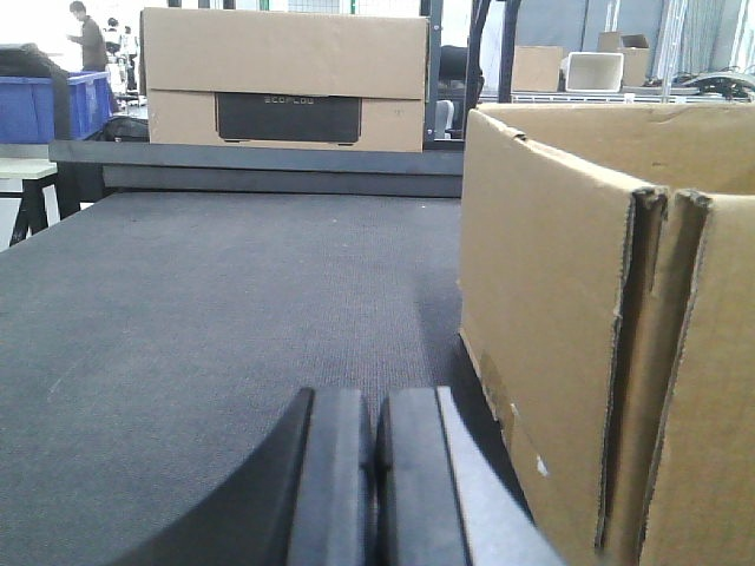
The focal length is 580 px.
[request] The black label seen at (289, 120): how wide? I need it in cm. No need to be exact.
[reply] 8 cm
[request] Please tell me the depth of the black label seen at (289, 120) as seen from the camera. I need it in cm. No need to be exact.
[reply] 100 cm
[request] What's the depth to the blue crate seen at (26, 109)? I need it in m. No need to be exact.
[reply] 1.50 m
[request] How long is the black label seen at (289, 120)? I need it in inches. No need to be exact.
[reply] 10 in
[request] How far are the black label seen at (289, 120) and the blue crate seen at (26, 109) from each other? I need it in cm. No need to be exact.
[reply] 89 cm
